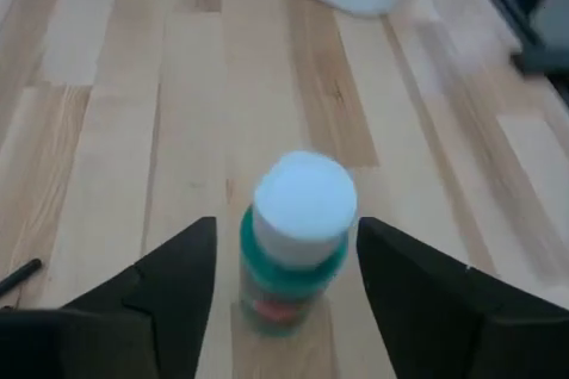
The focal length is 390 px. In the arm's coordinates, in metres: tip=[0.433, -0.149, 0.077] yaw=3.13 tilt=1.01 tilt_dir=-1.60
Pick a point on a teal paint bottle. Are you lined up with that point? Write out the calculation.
Teal paint bottle: at (292, 262)
Spot straight below the gripper: (295, 235)
Gap right in the picture: about -0.002 m
Gap up in the picture: about -0.010 m
Picture right, in the arm's axes = (cos(yaw), sin(yaw)) = (cos(3.13), sin(3.13)) = (-1.000, 0.012)
Picture up, in the arm's axes = (-sin(yaw), cos(yaw)) = (-0.012, -1.000)
Move = gap right * picture right + gap up * picture up = -0.002 * (-1.000, 0.012) + (-0.010) * (-0.012, -1.000) = (0.002, 0.010) m
New position = tip + move = (0.433, -0.149) + (0.002, 0.010) = (0.435, -0.139) m
Length of the move = sqrt(0.002^2 + 0.010^2) = 0.010 m
Lined up (within 0.02 m)? 0.010 < 0.02, so yes
